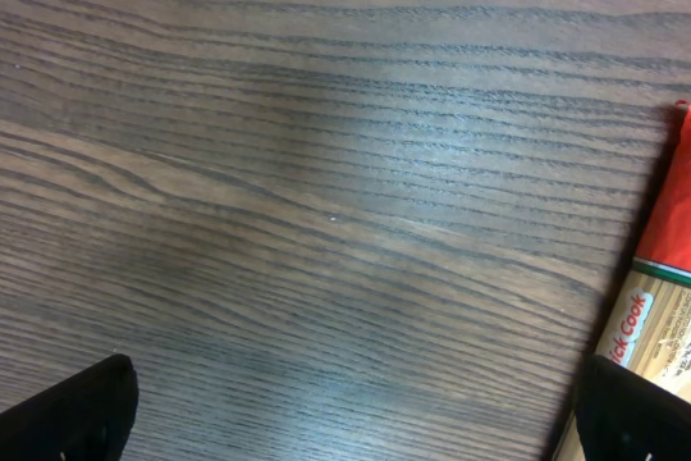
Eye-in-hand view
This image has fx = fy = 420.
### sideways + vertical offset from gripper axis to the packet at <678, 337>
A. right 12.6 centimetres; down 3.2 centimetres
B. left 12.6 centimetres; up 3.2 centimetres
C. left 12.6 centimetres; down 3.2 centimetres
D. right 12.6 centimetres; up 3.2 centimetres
A

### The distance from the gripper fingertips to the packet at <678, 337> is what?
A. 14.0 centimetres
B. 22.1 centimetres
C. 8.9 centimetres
A

